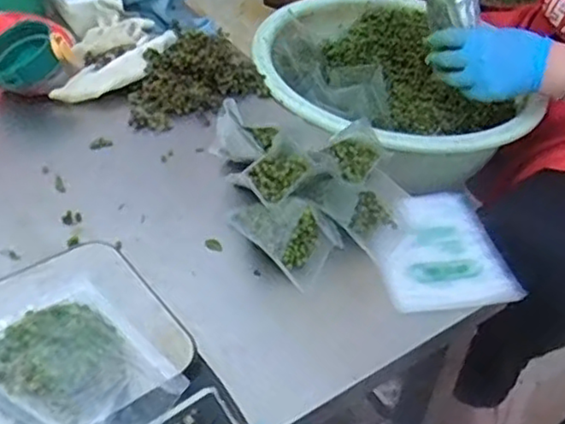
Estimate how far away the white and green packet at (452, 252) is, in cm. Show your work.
Edge pixels: (379, 269), (509, 269)
Real size: about 11.9 cm
Apparent size = 509 - 379 = 130 px
Focal length: about 680 px
Depth = focal length * real size / apparent size = 680 * 11.9 / 130 = 62.2 cm
